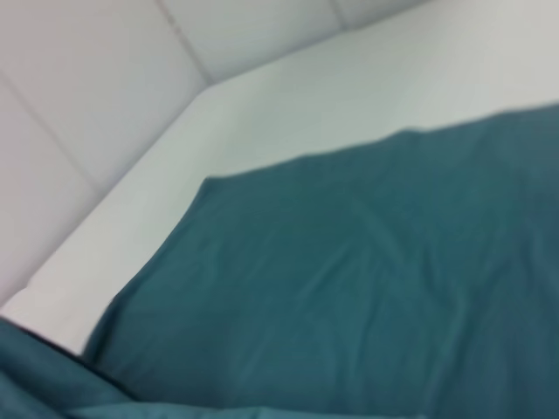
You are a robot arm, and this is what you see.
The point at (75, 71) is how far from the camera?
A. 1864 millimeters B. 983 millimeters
B
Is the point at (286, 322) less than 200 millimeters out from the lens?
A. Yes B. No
B
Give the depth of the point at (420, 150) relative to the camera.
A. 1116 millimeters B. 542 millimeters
B
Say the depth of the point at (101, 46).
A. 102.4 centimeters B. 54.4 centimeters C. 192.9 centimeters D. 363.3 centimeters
A
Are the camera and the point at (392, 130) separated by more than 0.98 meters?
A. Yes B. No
B
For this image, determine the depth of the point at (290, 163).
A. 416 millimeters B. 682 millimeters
B
